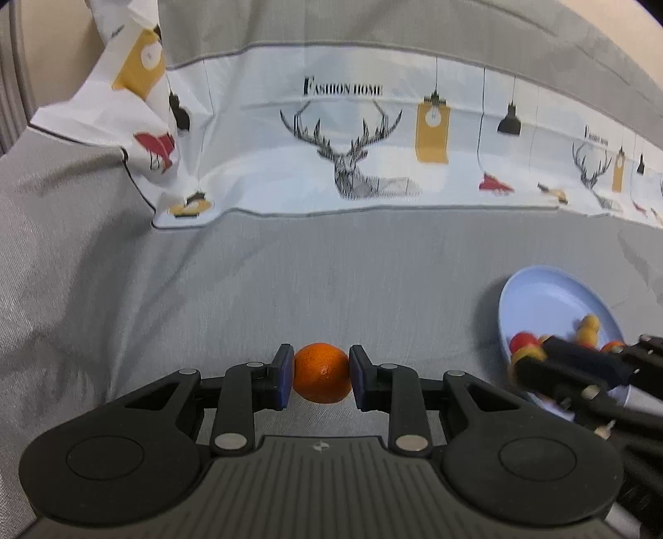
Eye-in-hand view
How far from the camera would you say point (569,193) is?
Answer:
roughly 0.463 metres
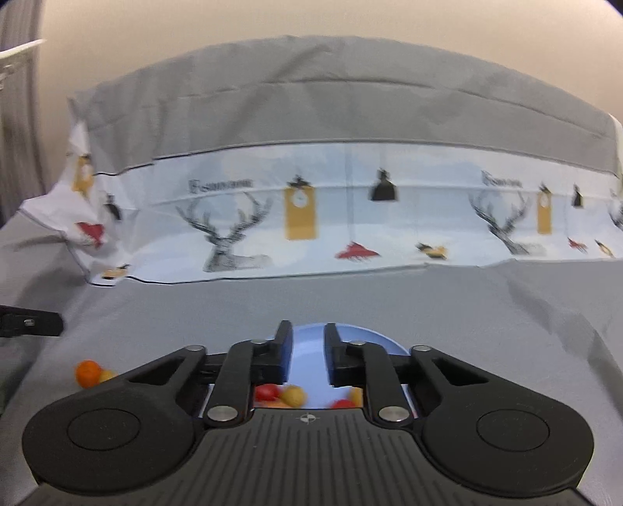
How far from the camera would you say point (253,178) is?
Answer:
roughly 0.553 metres
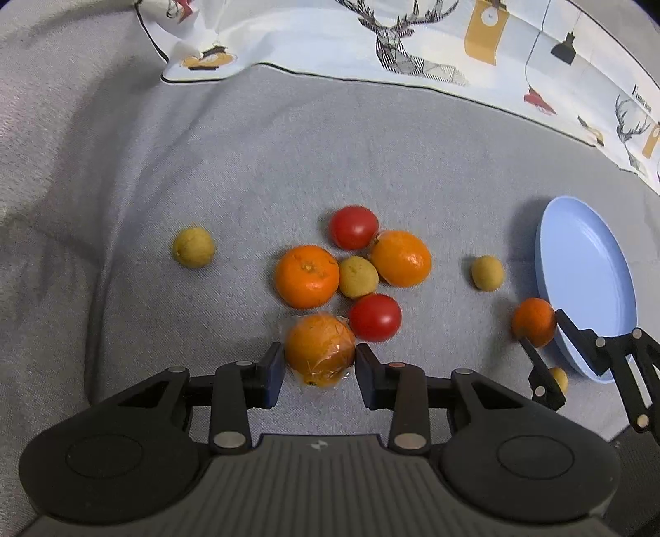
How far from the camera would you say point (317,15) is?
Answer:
roughly 0.294 metres
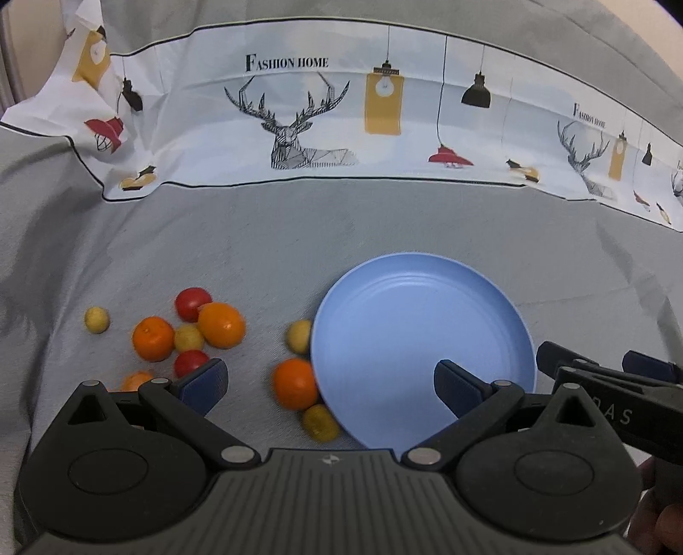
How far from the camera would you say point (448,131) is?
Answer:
roughly 0.482 metres
